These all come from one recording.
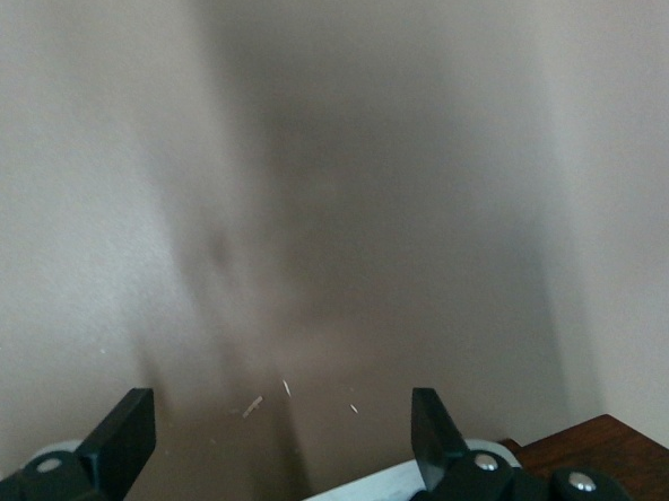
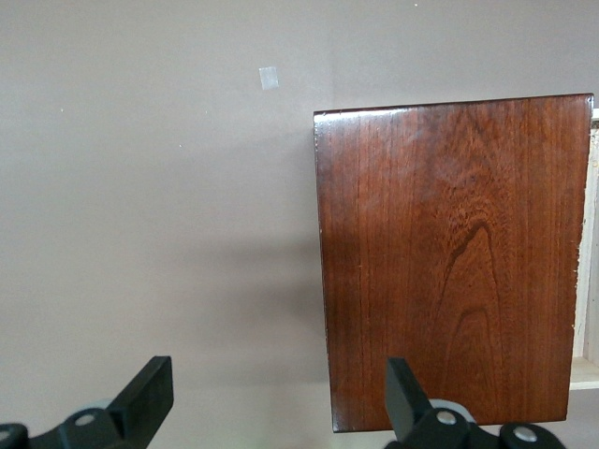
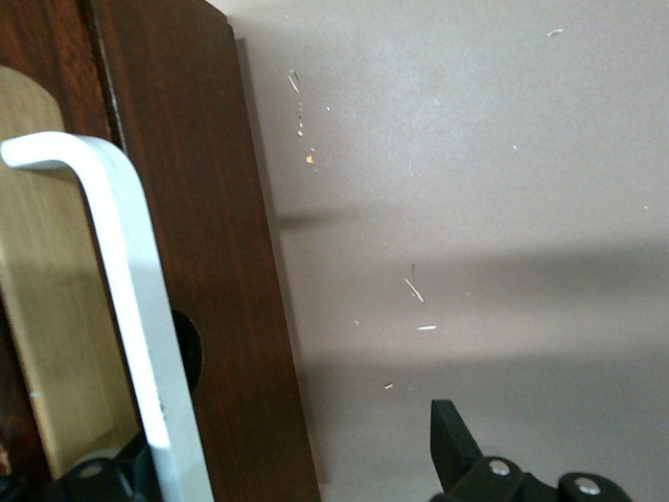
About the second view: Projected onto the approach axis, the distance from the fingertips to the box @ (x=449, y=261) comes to one hundred ninety-eight millimetres.
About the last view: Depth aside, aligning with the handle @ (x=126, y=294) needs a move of forty-five millimetres to the left and fifty-seven millimetres up.
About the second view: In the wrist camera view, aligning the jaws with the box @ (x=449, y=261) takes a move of one hundred fifty-six millimetres to the right and twelve millimetres up.
